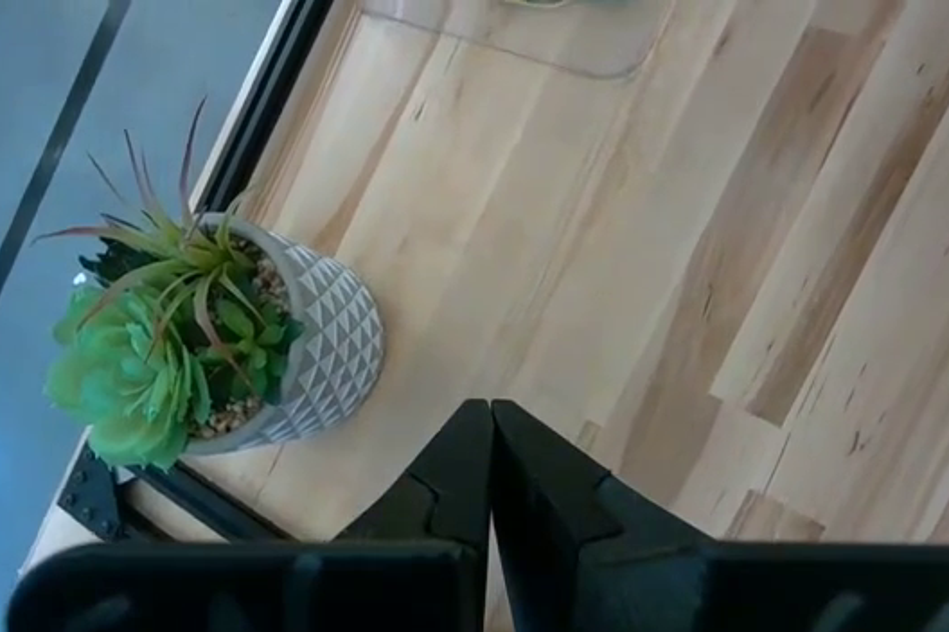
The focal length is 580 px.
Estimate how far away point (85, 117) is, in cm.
183.6
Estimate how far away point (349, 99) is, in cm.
43.9
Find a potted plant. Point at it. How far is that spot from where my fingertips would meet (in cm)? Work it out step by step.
Where the fingertips would meet: at (498, 430), depth ≈ 11.0 cm
Potted plant: at (195, 394), depth ≈ 28.6 cm
Ahead = object depth - fingertip depth = 28.6 - 11.0 = 17.6 cm
Right of the fingertips ≈ -13.3 cm
Down from the fingertips ≈ 1.3 cm
Straight-line distance = √(ahead² + right² + down²) = √(17.6² + (-13.3)² + 1.3²) = 22.1 cm
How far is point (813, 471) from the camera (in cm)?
33.3
